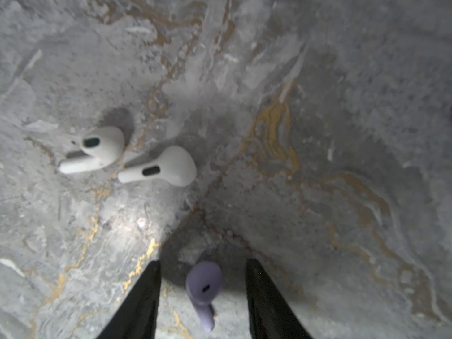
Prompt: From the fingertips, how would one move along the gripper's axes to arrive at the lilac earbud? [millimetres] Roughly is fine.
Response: right: 2 mm, down: 1 mm and back: 4 mm

